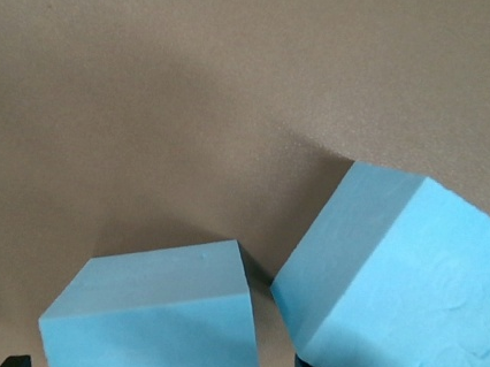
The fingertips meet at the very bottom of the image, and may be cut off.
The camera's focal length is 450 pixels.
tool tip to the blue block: 4 cm
